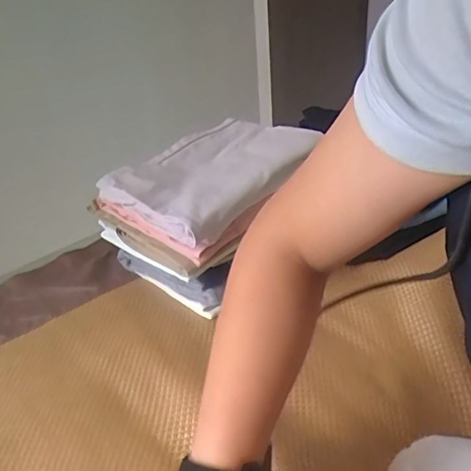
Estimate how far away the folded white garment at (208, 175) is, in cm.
62.8
